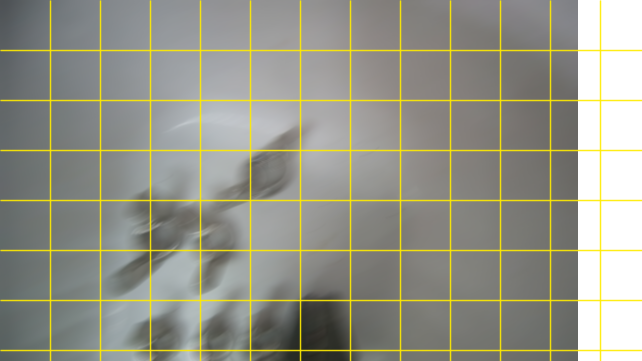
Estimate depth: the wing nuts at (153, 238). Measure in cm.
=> 8.8
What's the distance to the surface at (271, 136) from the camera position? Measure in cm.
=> 9.2
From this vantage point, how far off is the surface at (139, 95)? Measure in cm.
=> 8.0
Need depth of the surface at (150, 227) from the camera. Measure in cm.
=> 8.6
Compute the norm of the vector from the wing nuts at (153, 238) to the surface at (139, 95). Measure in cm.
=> 5.5
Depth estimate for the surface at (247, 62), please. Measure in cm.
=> 8.3
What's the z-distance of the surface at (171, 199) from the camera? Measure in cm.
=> 9.1
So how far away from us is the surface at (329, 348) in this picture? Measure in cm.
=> 6.1
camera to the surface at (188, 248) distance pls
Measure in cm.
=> 9.3
